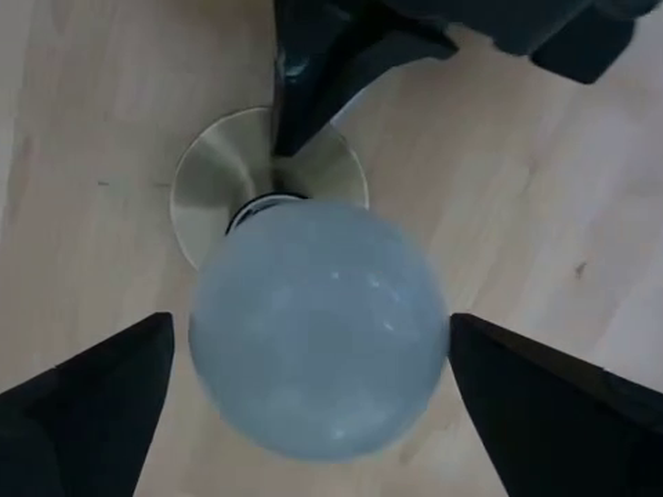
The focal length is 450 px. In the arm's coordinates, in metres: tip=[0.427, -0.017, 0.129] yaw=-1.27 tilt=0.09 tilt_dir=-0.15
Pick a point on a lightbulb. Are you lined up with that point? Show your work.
Lightbulb: at (321, 319)
Going straight down, the gripper lands at: (310, 326)
Gap right in the picture ≈ 0.001 m
Gap up in the picture ≈ 0.006 m
Picture right, in the arm's axes = (cos(yaw), sin(yaw)) = (cos(-1.27), sin(-1.27)) = (0.296, -0.955)
Picture up, in the arm's axes = (-sin(yaw), cos(yaw)) = (0.955, 0.296)
Move = gap right × picture right + gap up × picture up = 0.001 × (0.296, -0.955) + 0.006 × (0.955, 0.296) = (0.006, 0.001) m
New position = tip + move = (0.427, -0.017) + (0.006, 0.001) = (0.433, -0.016) m
Distance to move = √(0.006² + 0.001²) = 0.006 m
Lined up (within 0.02 m)? 0.006 < 0.02, so yes
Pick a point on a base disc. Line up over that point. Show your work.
Base disc: at (228, 173)
Going straight down, the gripper lands at: (310, 326)
Gap right in the picture ≈ -0.025 m
Gap up in the picture ≈ 0.024 m
Picture right, in the arm's axes = (cos(yaw), sin(yaw)) = (cos(-1.27), sin(-1.27)) = (0.296, -0.955)
Picture up, in the arm's axes = (-sin(yaw), cos(yaw)) = (0.955, 0.296)
Move = gap right × picture right + gap up × picture up = -0.025 × (0.296, -0.955) + 0.024 × (0.955, 0.296) = (0.016, 0.031) m
New position = tip + move = (0.427, -0.017) + (0.016, 0.031) = (0.443, 0.014) m
Distance to move = √(0.016² + 0.031²) = 0.035 m
Lined up already (within 0.02 m)? 0.035 ≥ 0.02, so no
